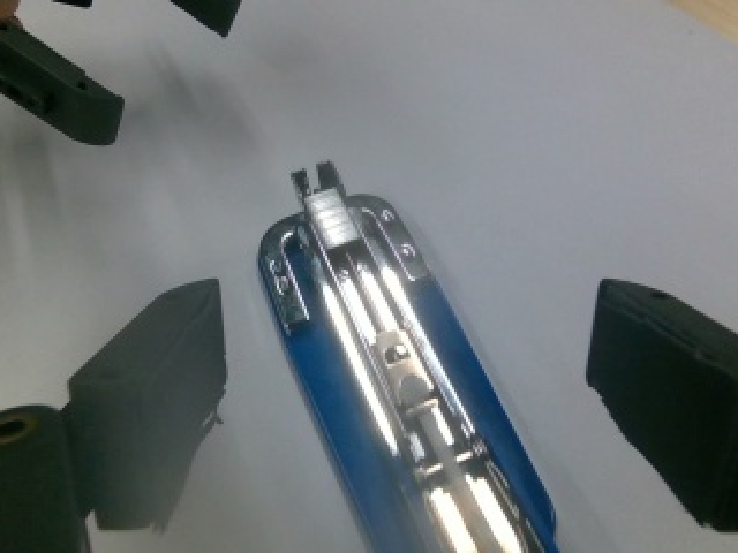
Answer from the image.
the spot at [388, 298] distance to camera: 0.151 meters.
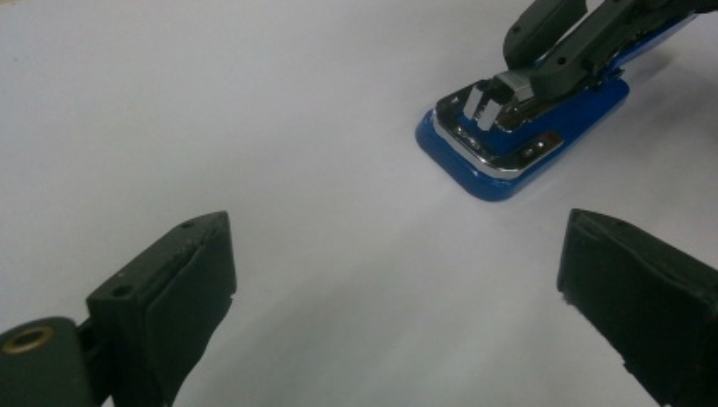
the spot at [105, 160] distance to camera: 0.157 meters.
